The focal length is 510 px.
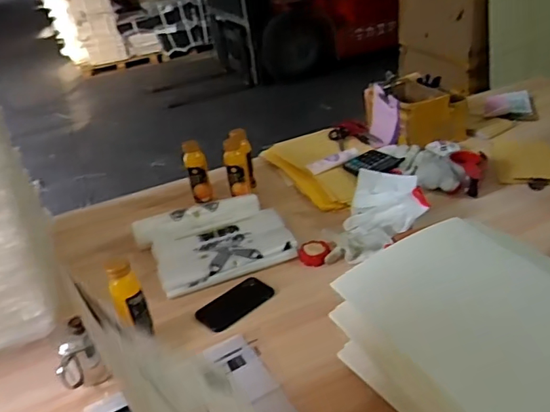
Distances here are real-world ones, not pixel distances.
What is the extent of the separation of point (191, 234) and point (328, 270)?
31.6 cm

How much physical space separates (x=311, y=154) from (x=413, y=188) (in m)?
0.365

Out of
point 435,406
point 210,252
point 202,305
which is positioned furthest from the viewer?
point 210,252

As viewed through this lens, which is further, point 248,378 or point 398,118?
point 398,118

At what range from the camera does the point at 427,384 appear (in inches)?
23.43

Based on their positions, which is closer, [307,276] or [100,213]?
[307,276]

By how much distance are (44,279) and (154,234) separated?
0.895 ft

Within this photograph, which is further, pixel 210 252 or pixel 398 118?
pixel 398 118

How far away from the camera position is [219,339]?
3.052ft

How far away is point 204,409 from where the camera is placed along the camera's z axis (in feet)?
1.705

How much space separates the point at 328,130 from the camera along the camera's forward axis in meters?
1.510

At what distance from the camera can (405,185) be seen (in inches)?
42.79

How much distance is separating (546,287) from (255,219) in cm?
62.8

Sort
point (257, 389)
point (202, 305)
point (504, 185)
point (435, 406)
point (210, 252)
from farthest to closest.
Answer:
point (504, 185) → point (210, 252) → point (202, 305) → point (257, 389) → point (435, 406)

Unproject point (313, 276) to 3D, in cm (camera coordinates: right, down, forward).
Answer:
(8.1, 14.6, 105.2)

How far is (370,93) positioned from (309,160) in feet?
0.989

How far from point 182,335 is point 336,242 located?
354mm

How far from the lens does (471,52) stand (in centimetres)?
264.2

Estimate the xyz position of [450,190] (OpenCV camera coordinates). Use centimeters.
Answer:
(42.4, -3.8, 121.3)

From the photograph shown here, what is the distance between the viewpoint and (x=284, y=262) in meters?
1.053

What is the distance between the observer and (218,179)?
1260mm

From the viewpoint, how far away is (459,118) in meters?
1.379

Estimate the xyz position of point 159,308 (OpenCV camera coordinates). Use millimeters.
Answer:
(-221, 197, 989)
